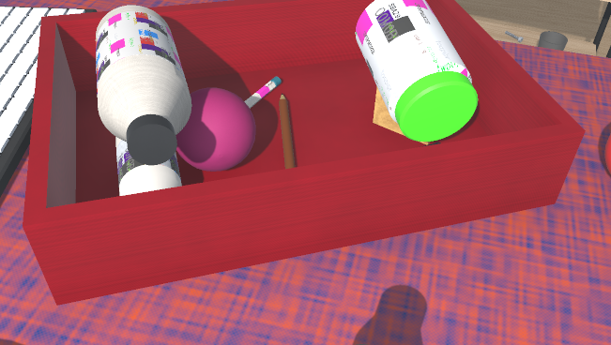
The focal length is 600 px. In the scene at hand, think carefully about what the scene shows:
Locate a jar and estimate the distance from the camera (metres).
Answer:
(416,67), 0.427 metres

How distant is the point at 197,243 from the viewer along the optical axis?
395 millimetres

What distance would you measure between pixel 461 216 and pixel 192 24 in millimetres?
303

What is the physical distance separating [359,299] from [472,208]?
119mm

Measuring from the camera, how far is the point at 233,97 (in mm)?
467

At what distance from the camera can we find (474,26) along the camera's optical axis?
545 millimetres

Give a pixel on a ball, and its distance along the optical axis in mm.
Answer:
(217, 130), 449 mm

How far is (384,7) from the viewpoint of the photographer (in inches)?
18.57

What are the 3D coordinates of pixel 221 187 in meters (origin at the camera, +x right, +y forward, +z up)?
(-0.052, 0.376, -0.009)

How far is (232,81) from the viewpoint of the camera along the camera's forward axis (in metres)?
0.598

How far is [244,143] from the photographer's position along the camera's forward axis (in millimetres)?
465

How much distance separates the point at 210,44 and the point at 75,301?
282mm

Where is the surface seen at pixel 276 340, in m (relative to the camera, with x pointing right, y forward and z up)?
(-0.018, 0.379, -0.107)

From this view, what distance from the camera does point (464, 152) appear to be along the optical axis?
0.408m

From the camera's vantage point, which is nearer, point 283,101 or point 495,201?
point 495,201

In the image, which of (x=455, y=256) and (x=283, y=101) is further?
(x=283, y=101)

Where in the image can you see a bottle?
(141, 82)

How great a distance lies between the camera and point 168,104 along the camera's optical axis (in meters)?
0.399

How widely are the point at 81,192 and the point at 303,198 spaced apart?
190 millimetres
